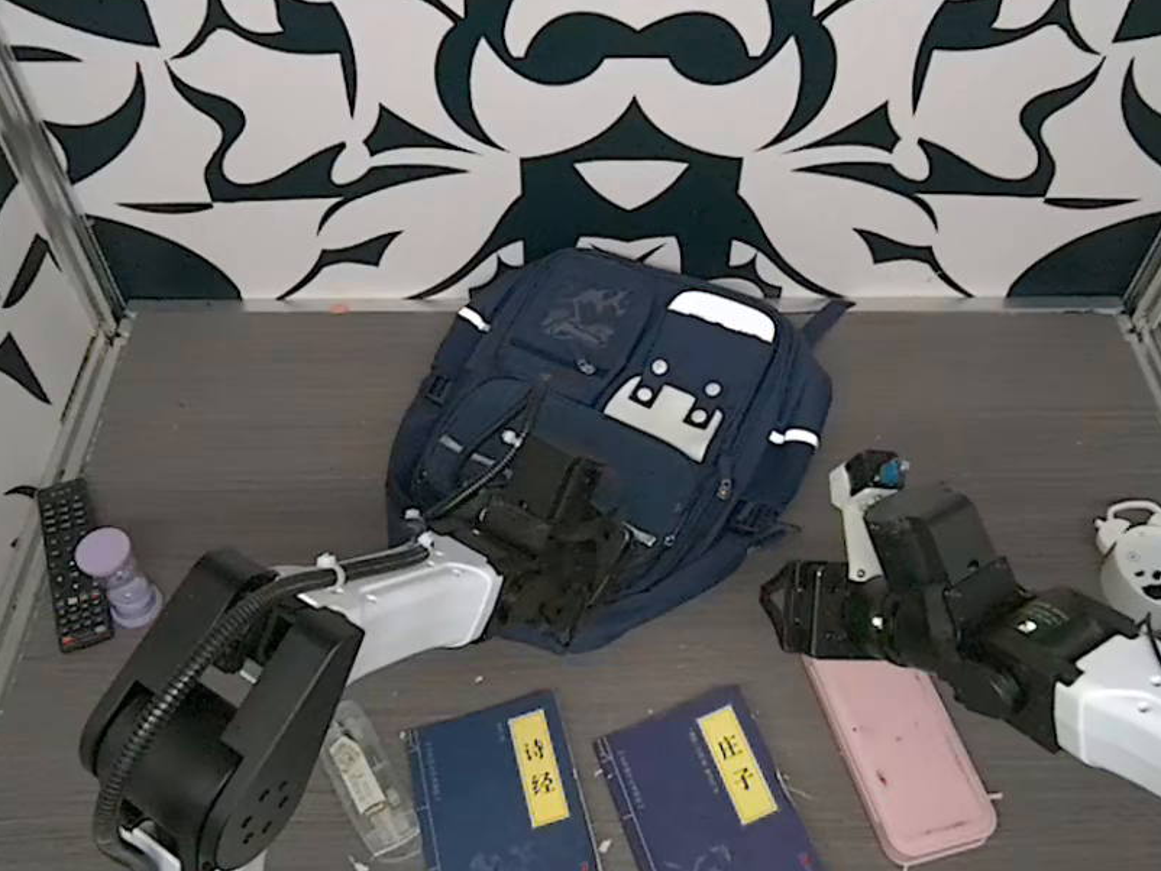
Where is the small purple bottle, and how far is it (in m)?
(107, 556), 0.922 m
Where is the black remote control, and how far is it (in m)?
(65, 507), 1.040 m
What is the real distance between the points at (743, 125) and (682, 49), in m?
0.106
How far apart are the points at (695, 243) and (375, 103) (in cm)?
38.1
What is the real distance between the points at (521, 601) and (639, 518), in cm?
28.6
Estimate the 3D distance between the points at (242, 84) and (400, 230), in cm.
22.7
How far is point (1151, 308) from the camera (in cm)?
126.8
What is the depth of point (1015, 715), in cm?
61.8
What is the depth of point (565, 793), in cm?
87.6
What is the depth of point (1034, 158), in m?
1.149
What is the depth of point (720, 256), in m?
1.250
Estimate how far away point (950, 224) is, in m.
1.210
